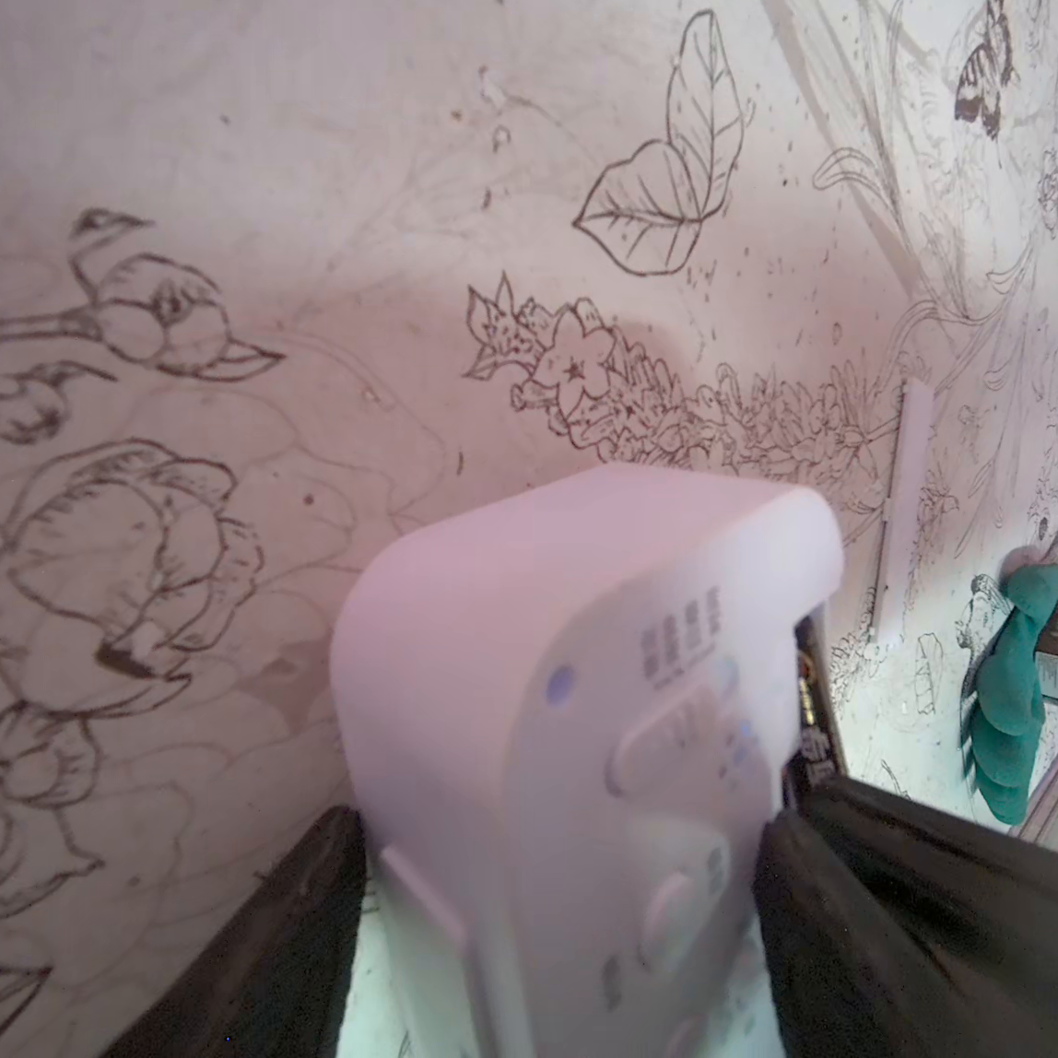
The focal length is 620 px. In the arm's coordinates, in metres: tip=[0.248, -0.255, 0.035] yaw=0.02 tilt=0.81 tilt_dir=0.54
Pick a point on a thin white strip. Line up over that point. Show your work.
Thin white strip: pixel (903, 488)
Going straight down, the gripper lands at: (561, 846)
Error right in the picture: about 0.203 m
Error up in the picture: about 0.038 m
Picture right, in the arm's axes = (cos(yaw), sin(yaw)) = (cos(0.02), sin(0.02)) = (1.000, 0.020)
Picture up, in the arm's axes = (-sin(yaw), cos(yaw)) = (-0.020, 1.000)
Move = error right * picture right + error up * picture up = 0.203 * (1.000, 0.020) + 0.038 * (-0.020, 1.000) = (0.202, 0.042) m
New position = tip + move = (0.248, -0.255) + (0.202, 0.042) = (0.450, -0.213) m
Length of the move = sqrt(0.202^2 + 0.042^2) = 0.206 m
Lined up to begin with (within 0.02 m)? 0.206 >= 0.02, so no
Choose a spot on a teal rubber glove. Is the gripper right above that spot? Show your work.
Teal rubber glove: pixel (1014, 710)
Going straight down, the gripper lands at: (561, 846)
Error right in the picture: about 0.320 m
Error up in the picture: about -0.076 m (measured parallel to the ground, though from here the point appears above the landing spot)
Picture right, in the arm's axes = (cos(yaw), sin(yaw)) = (cos(0.02), sin(0.02)) = (1.000, 0.020)
Picture up, in the arm's axes = (-sin(yaw), cos(yaw)) = (-0.020, 1.000)
Move = error right * picture right + error up * picture up = 0.320 * (1.000, 0.020) + (-0.076) * (-0.020, 1.000) = (0.322, -0.070) m
New position = tip + move = (0.248, -0.255) + (0.322, -0.070) = (0.570, -0.325) m
Length of the move = sqrt(0.322^2 + (-0.070)^2) = 0.330 m
Lined up (within 0.02 m)? 0.330 >= 0.02, so no
